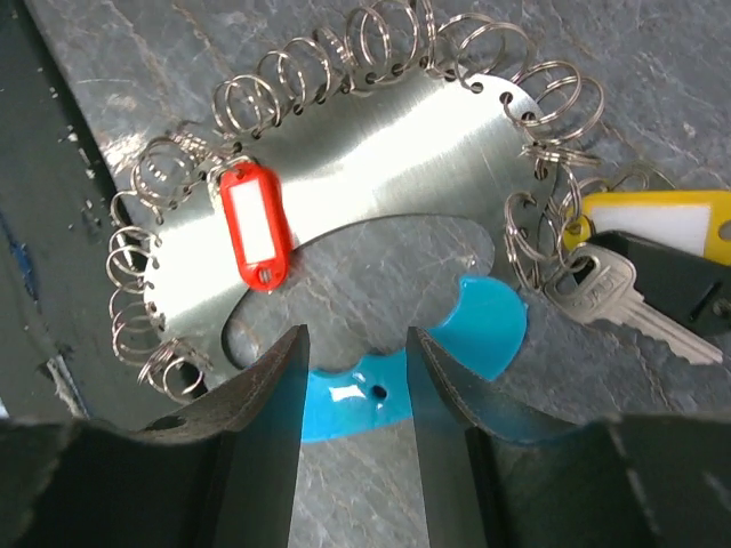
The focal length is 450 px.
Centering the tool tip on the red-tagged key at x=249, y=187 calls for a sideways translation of 40 millimeters left.
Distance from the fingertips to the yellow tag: 104 millimeters.
